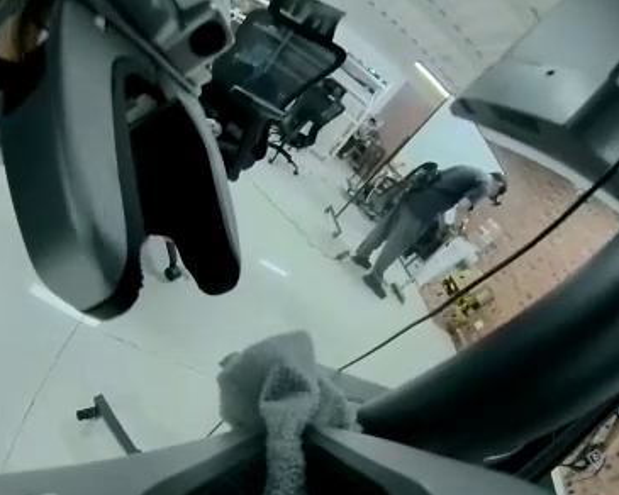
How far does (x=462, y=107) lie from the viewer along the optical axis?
417 millimetres

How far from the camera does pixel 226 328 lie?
38.78 inches

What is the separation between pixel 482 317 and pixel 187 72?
3.551 meters

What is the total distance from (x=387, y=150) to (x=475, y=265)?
2734mm

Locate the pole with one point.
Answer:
(565, 319)

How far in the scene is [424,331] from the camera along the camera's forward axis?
2.568 metres

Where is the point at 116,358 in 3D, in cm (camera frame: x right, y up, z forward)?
(-59.4, -31.8, 60.9)

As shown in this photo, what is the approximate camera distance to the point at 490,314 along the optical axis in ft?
8.831

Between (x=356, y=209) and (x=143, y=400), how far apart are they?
3418 mm

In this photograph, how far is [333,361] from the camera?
1264 mm

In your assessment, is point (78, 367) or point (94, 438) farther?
point (78, 367)

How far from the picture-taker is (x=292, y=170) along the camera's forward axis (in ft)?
11.023

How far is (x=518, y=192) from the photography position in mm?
3136

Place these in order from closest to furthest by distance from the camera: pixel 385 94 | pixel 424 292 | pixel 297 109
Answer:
pixel 297 109
pixel 424 292
pixel 385 94

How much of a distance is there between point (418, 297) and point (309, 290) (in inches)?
81.04

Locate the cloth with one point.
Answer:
[277, 441]

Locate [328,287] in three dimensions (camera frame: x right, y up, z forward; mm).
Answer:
(136, -284, 1818)

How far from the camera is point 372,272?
2373 millimetres
